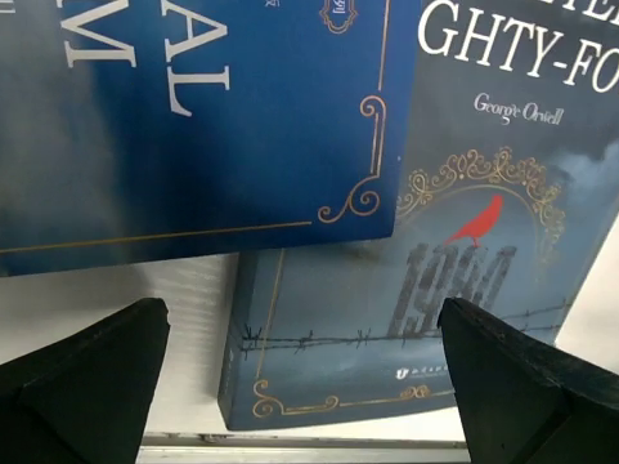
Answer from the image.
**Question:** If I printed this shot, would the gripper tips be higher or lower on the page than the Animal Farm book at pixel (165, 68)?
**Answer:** lower

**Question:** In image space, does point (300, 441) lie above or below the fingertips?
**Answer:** below

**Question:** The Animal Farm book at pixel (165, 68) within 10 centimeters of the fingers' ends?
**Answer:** yep

